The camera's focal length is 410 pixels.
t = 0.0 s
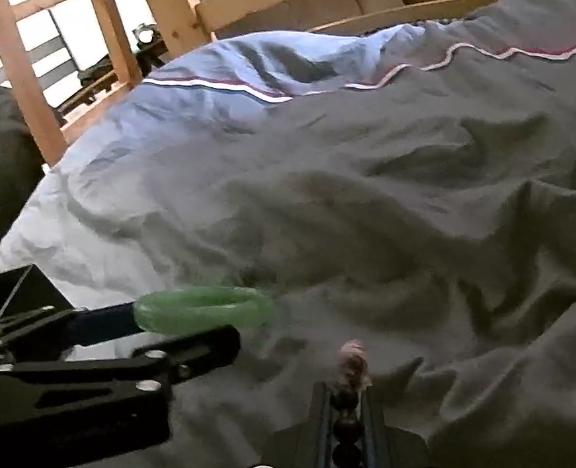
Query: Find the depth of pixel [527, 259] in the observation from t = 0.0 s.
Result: Close to 16.3 cm.
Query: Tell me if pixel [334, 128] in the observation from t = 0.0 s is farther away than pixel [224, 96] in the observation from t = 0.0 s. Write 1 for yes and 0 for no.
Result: 0
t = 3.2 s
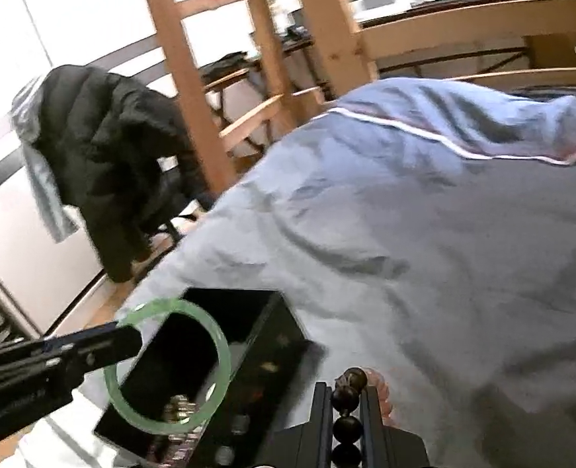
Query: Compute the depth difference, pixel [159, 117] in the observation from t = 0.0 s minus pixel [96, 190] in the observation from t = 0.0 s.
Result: 7.9 cm more distance.
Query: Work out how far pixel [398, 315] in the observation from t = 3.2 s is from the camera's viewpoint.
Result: I'd say 33.4 cm.
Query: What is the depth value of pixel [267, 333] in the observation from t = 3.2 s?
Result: It's 31.7 cm away.
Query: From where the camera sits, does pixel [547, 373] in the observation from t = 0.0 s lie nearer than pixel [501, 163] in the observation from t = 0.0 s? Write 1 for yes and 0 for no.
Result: 1
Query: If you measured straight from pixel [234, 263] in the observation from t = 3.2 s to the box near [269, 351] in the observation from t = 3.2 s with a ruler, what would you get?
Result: Roughly 16.2 cm in a straight line.
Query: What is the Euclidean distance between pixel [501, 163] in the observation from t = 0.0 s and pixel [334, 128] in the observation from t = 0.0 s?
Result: About 15.7 cm, straight-line.
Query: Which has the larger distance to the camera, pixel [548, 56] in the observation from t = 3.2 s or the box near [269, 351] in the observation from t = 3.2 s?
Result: Pixel [548, 56] in the observation from t = 3.2 s is the more distant one.
